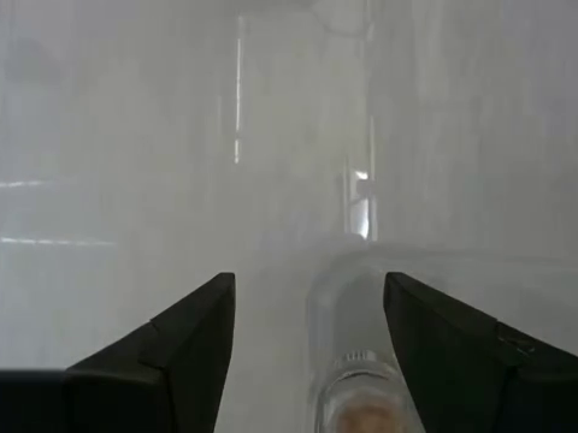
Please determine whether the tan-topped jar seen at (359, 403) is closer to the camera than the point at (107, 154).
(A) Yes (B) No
(A) Yes
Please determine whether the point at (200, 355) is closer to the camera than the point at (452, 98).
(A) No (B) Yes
(B) Yes
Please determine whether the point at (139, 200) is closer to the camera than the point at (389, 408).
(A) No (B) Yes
(A) No
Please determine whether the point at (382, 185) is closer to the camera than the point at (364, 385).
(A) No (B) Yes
(A) No
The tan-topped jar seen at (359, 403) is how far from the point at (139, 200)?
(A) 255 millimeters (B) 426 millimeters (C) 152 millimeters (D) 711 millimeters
(C) 152 millimeters
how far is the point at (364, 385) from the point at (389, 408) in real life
11 millimeters
